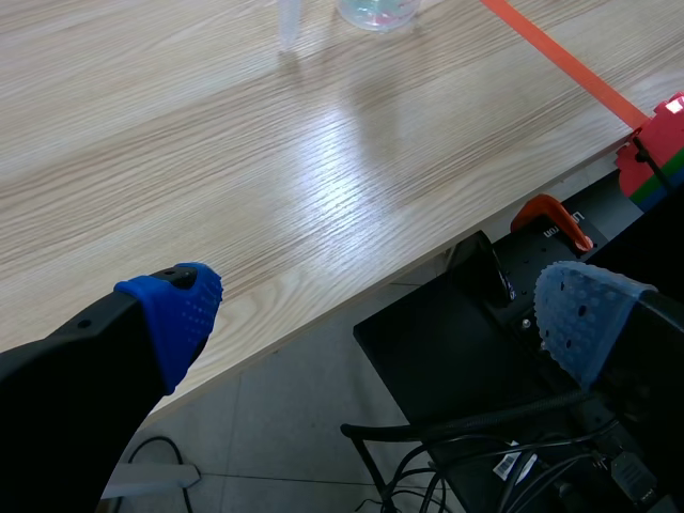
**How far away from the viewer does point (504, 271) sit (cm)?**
approx. 51.3 centimetres

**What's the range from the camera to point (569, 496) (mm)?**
approx. 413 millimetres

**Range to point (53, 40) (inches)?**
approx. 13.9 inches

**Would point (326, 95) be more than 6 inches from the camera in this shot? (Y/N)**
Y

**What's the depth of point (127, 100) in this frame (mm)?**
approx. 325 millimetres

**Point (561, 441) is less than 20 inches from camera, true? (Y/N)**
Y

